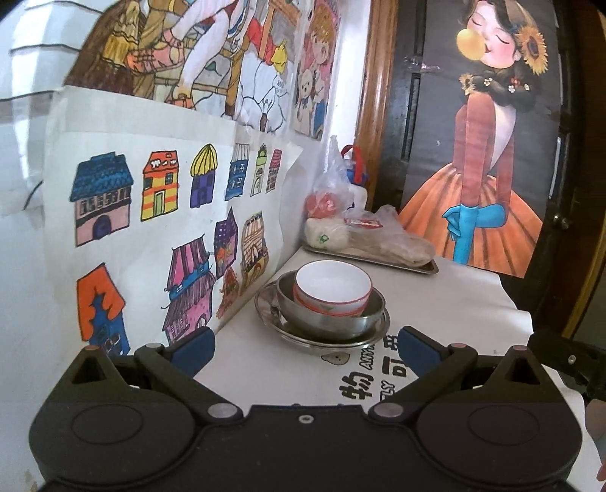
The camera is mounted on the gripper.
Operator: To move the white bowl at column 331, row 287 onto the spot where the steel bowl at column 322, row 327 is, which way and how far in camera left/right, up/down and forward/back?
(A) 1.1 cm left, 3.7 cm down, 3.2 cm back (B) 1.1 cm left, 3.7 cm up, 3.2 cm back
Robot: A
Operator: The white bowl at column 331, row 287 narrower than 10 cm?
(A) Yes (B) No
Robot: A
